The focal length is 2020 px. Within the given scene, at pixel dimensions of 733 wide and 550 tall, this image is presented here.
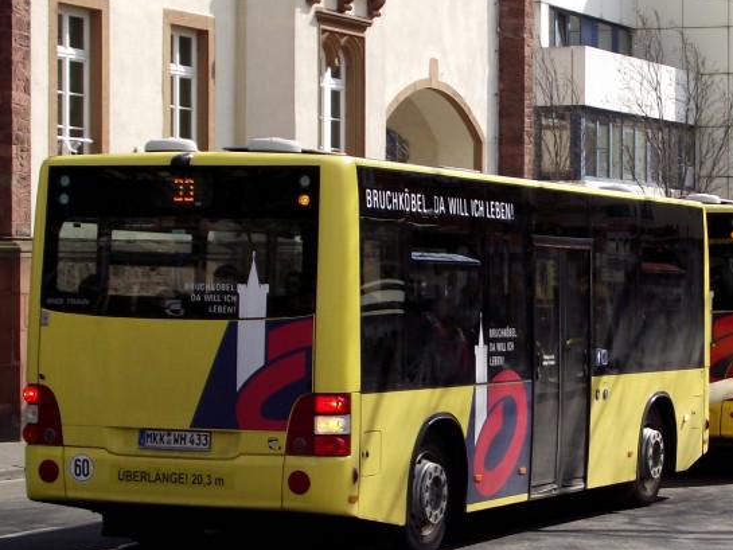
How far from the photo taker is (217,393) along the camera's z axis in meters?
12.7

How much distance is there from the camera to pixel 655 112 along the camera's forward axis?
181 ft

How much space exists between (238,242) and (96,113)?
1401 centimetres

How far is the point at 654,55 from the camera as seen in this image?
5751 cm

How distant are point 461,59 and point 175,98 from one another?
780 centimetres

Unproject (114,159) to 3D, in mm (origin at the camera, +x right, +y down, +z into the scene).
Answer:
(-1621, -746, 13259)

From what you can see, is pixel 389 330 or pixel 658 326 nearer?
pixel 389 330

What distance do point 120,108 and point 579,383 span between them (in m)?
12.2

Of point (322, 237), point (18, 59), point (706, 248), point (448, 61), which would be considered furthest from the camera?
point (448, 61)

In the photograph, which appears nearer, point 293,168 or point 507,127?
point 293,168

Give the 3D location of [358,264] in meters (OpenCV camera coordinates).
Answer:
(-0.05, -0.07, 12.72)

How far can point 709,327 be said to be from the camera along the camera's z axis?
753 inches

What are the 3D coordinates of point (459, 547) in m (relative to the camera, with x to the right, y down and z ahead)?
(0.66, 1.96, 14.47)

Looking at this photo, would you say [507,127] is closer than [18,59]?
No

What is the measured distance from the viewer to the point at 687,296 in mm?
18181

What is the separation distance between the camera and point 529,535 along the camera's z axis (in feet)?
50.0

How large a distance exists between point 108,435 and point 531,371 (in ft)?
11.9

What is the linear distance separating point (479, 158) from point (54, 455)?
23131 mm

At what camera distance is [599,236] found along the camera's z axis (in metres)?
16.5

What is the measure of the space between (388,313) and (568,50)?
135 ft

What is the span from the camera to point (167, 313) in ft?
42.3

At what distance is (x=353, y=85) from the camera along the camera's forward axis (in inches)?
1242

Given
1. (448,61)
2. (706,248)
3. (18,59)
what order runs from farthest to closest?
(448,61) → (18,59) → (706,248)
